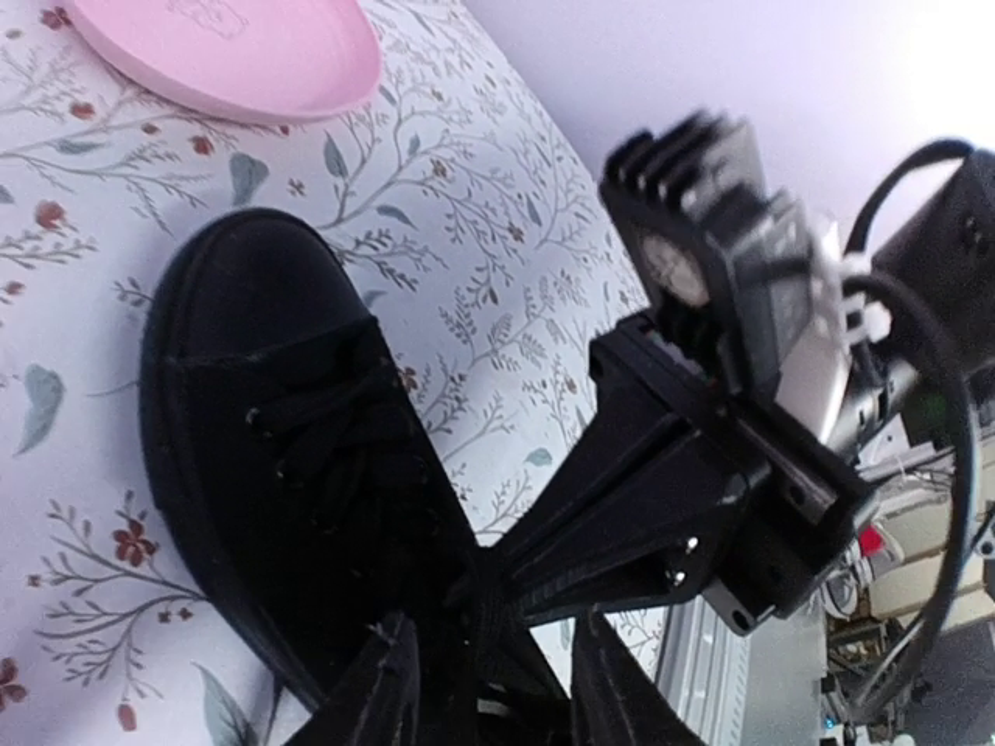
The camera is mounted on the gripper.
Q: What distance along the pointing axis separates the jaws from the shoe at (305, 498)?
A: 0.041m
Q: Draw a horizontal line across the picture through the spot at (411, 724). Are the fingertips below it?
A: no
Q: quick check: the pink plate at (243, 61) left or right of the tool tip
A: left
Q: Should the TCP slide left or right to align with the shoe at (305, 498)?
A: left
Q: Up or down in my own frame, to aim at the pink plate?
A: up
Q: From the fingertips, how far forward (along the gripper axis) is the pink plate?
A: 0.199m
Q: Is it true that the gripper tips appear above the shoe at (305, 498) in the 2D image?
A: no
